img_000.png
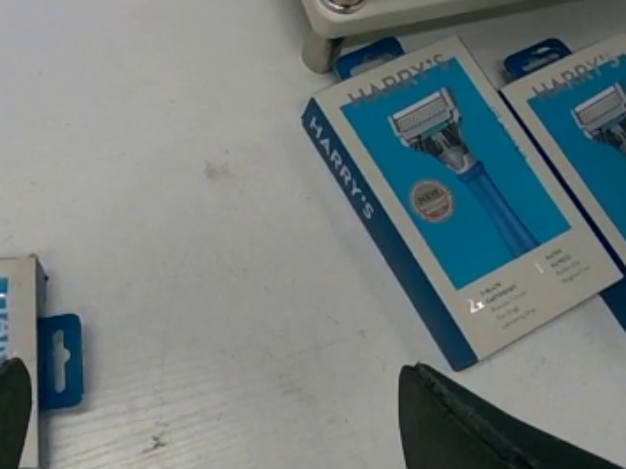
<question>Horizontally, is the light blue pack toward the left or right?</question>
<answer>right</answer>
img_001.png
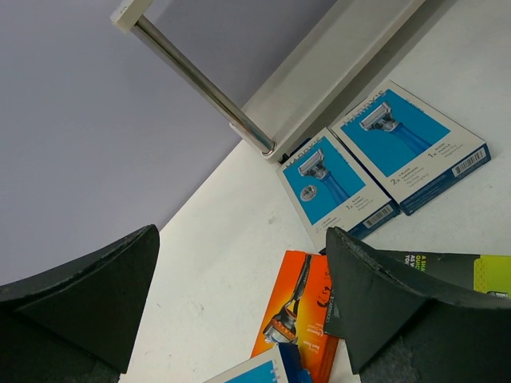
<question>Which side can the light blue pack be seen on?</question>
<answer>right</answer>
